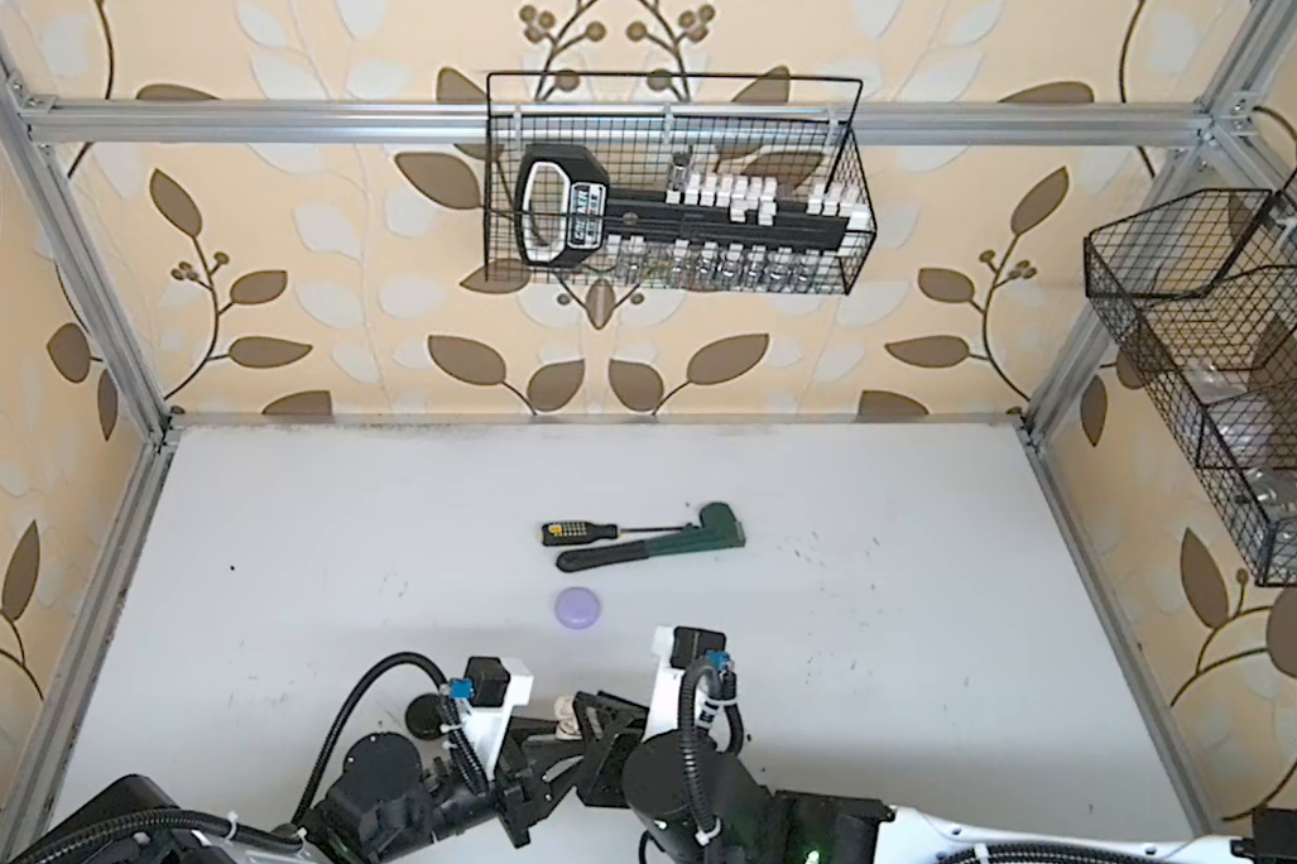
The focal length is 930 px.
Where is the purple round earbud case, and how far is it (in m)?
(577, 606), 1.040 m
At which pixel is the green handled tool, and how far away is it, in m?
(594, 545), 1.091 m
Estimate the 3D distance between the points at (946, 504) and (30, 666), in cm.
106.0
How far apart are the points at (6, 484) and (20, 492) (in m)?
0.033
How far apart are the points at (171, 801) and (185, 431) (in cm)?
80.4
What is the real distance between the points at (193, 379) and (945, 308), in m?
0.953
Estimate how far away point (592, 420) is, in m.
1.262
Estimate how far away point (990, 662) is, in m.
0.998
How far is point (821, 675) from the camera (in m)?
0.993
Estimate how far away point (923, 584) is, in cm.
107.0
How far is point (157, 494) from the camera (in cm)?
116.6
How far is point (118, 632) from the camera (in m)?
1.035
